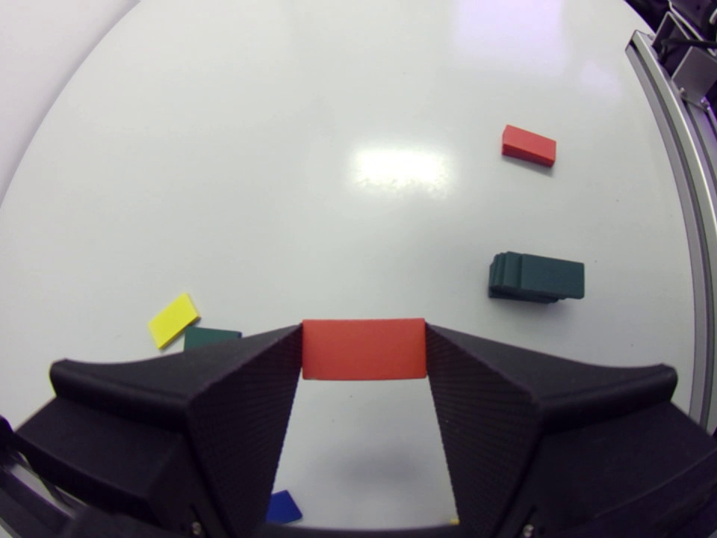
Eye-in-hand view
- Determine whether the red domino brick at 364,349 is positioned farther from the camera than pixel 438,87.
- No.
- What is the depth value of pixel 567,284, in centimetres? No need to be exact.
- 16cm.
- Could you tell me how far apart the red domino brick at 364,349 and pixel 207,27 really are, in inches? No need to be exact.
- 18in.
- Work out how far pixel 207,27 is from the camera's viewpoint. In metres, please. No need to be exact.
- 0.33m.
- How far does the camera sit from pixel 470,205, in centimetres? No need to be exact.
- 22cm.
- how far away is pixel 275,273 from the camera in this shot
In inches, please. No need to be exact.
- 9in.
